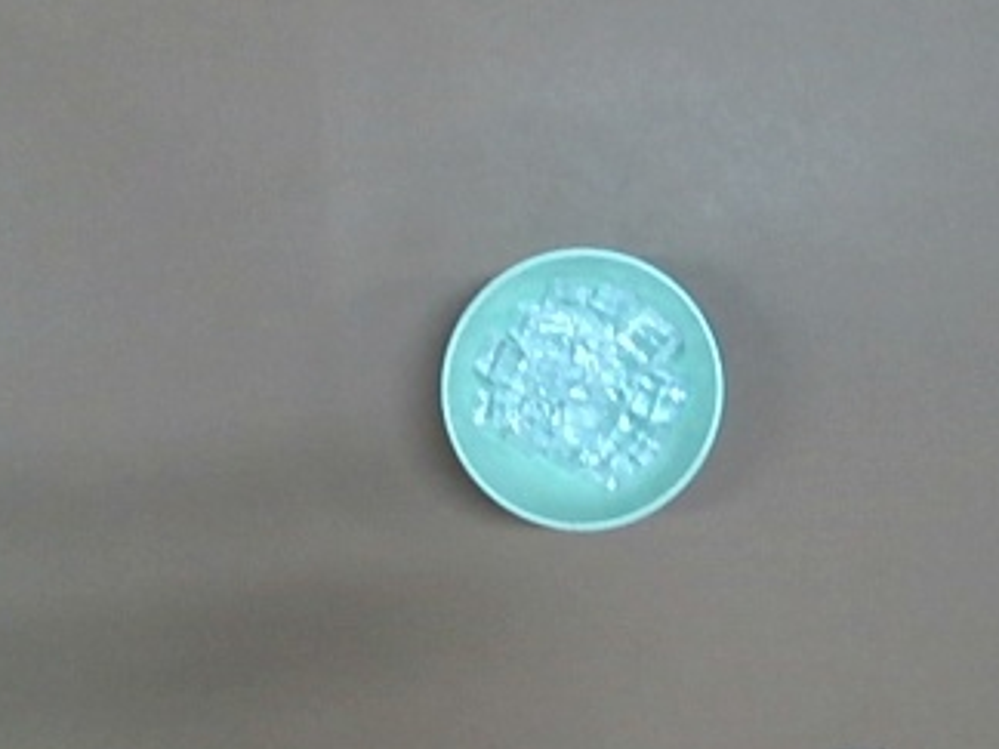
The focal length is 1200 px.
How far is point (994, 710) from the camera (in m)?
0.643
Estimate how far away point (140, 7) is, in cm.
59.9
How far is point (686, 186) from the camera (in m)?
0.618
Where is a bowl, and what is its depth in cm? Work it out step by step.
Pixel: (649, 392)
Opposite edges: (582, 248), (582, 531)
Size in pixels = 531 − 248 = 283 px
Physical size ≈ 13.9 cm
Distance = focal length × physical size / size in pixels = 1200 × 13.9 / 283 = 58.9 cm
